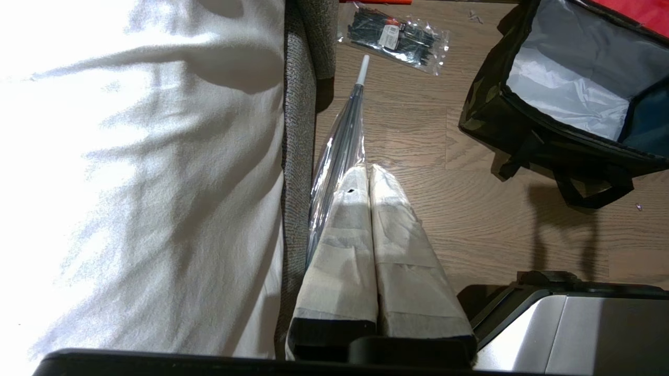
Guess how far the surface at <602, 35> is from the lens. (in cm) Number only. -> 56.7
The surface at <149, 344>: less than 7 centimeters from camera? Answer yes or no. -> no
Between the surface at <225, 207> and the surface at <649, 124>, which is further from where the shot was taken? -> surface at <649, 124>
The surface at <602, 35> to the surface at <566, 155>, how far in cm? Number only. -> 21.2
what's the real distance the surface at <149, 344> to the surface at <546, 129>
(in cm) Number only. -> 57.7
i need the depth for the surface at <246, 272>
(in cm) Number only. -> 25.0
